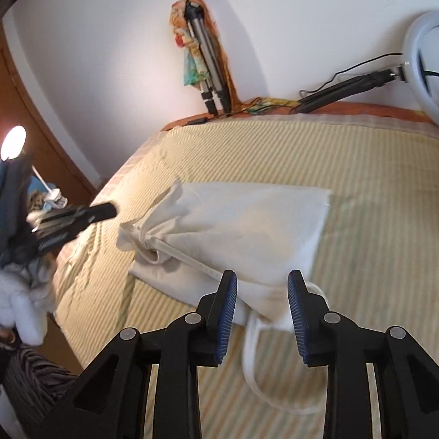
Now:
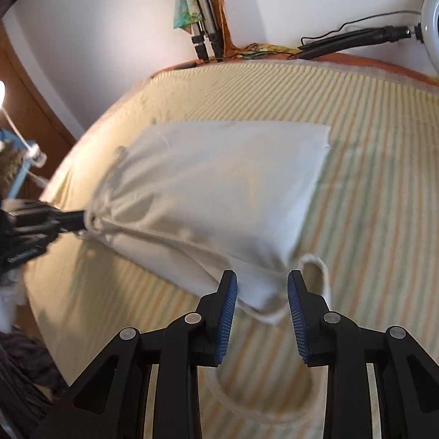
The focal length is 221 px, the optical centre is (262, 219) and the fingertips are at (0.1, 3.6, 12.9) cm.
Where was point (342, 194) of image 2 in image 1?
[339, 240]
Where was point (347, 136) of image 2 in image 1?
[342, 190]
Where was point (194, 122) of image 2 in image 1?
[216, 183]
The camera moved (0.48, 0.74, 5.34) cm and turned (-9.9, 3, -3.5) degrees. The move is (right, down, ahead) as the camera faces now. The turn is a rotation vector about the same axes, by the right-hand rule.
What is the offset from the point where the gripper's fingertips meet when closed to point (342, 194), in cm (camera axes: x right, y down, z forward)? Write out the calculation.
In image 1: (339, 240)
Lens distortion: small
Without the rotation = (339, 240) rotated by (9.9, -3, 3.5) degrees = (326, 206)
Parallax in x = 326 - 342 = -16 px
Pixels from centre = 326 - 262 = 64 px
Depth = (focal length * move right - pixels from centre * move ahead) / parallax = (221 * 0.48 - 64 * 5.34) / (-16) = (106.08 - 341.76) / (-16) = -235.68 / (-16) = 14.7 cm
Right of the camera ~ 5.6 cm
Down from the camera ~ -1.8 cm
From the fingertips = (right, down, depth) - fingertips = (5.6, -1.8, 14.7) - (0.1, 3.6, 12.9) = (5.5, -5.4, 1.8) cm
Would the fingertips close on that exact spot? no
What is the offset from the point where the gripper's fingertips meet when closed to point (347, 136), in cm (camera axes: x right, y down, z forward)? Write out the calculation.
In image 1: (342, 190)
Lens distortion: too large to triangulate
Estimated depth ~ 18.5 cm
Right of the camera ~ 7.9 cm
Down from the camera ~ -7.7 cm
From the fingertips = (right, down, depth) - fingertips = (7.9, -7.7, 18.5) - (0.1, 3.6, 12.9) = (7.8, -11.3, 5.6) cm
Would the fingertips close on that exact spot? no
